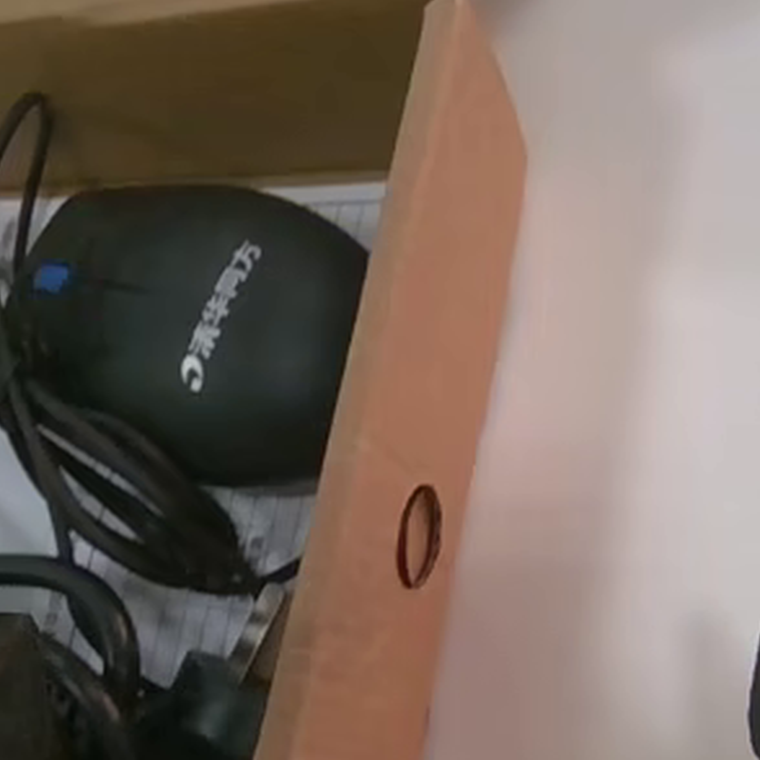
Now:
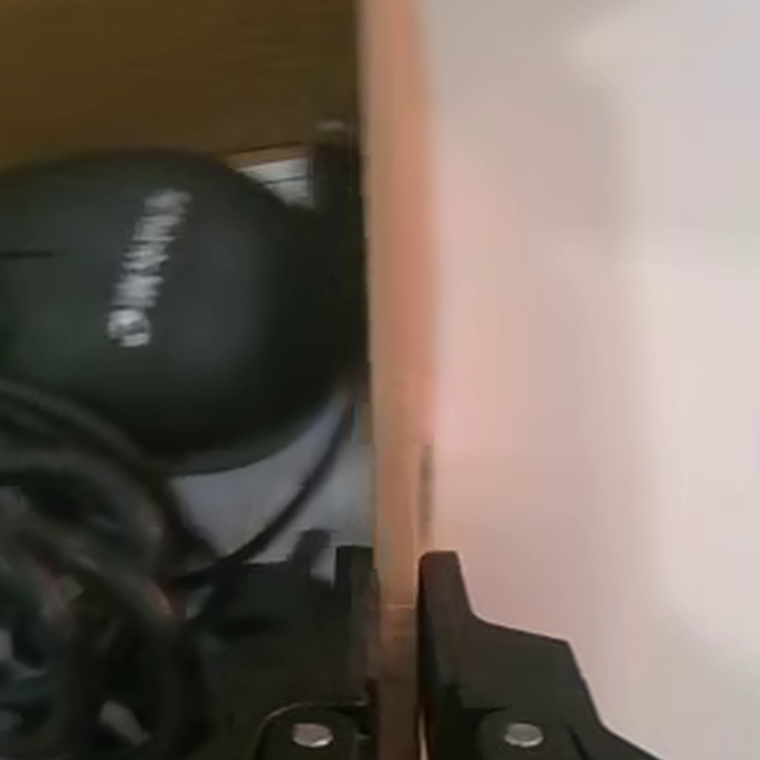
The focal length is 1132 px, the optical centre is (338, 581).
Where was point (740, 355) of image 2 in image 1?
[757, 404]
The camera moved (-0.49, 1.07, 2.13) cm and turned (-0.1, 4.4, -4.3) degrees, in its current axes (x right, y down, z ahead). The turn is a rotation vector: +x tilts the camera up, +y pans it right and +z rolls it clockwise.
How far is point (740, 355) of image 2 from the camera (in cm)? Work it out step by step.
Same point in image 1: (757, 404)
Lens distortion: small
Corrected for the turn = (757, 404) rotated by (0.1, -4.4, 4.3) degrees = (673, 434)
Parallax in y = 434 - 355 = 79 px
Pixels from centre = 434 - 581 = -147 px
Depth = (focal length * move down - pixels from centre * move ahead) / parallax = (1132 * 1.07 - (-147) * 2.13) / 79 = (1211.24 - (-313.11)) / 79 = 1524.35 / 79 = 19.3 cm
